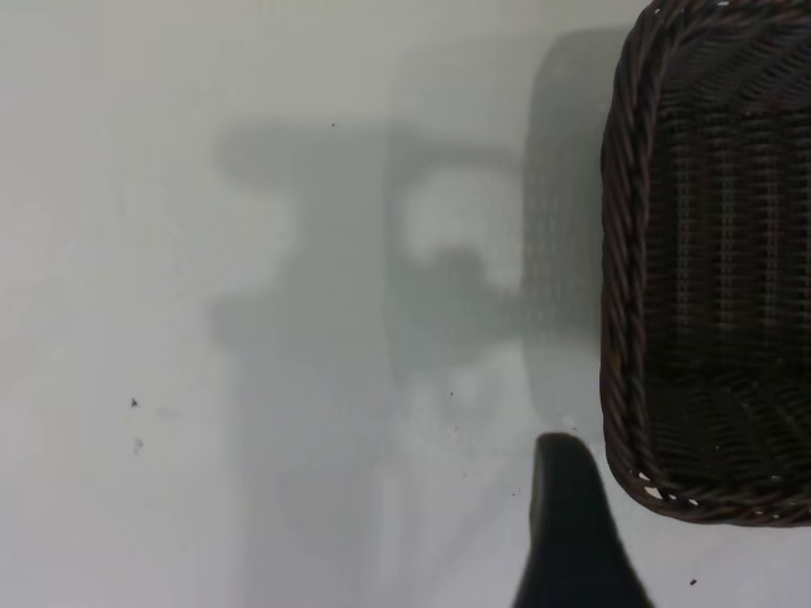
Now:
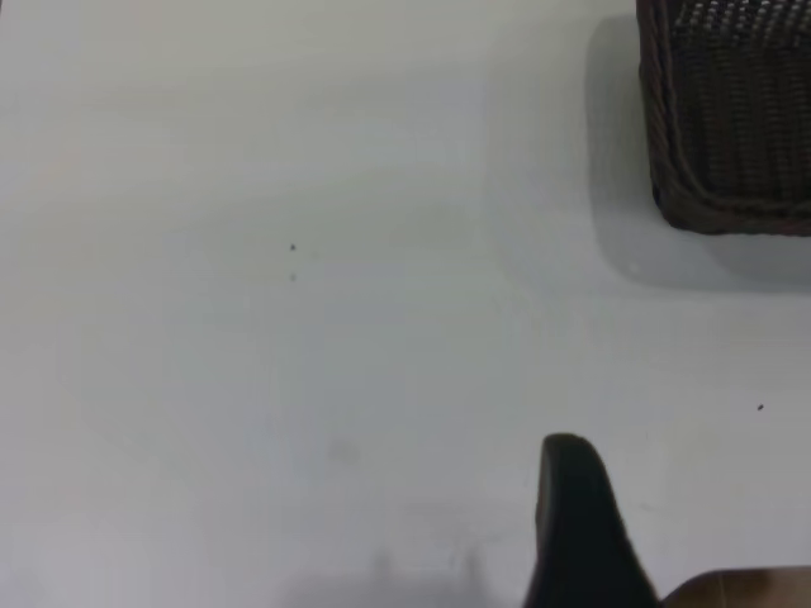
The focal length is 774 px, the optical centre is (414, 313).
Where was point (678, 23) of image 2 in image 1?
[669, 84]
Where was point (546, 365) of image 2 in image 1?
[458, 543]
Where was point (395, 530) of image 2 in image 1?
out of view
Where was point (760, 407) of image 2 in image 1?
[693, 582]
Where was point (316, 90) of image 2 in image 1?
[146, 166]
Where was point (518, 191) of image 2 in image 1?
[432, 320]
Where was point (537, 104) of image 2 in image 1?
[462, 189]
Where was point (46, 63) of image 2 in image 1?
out of view
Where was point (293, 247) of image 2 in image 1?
[136, 403]
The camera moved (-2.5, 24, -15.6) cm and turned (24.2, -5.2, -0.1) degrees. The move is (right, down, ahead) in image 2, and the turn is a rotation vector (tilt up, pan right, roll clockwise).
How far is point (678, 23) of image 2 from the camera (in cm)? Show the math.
In image 1: (669, 84)
Lens distortion: small
With the camera's turn undone = (669, 84) rotated by (-24.2, 5.2, 0.1) degrees = (740, 417)
Disparity in y = 417 - 23 = 394 px
Pixels from centre = 417 - 313 = 104 px
Depth = (focal length * move down - pixels from centre * move ahead) / disparity = (774 * 24 - 104 * (-15.6)) / 394 = (18576 - (-1622.4)) / 394 = 20198.4 / 394 = 51.3 cm
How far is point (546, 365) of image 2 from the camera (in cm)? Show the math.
In image 1: (458, 543)
Lens distortion: small
With the camera's turn undone = (458, 543) rotated by (-24.2, 5.2, 0.1) degrees = (551, 986)
Disparity in y = 986 - 365 = 621 px
Pixels from centre = 986 - 313 = 673 px
Depth = (focal length * move down - pixels from centre * move ahead) / disparity = (774 * 24 - 673 * (-15.6)) / 621 = (18576 - (-10498.8)) / 621 = 29074.8 / 621 = 46.8 cm
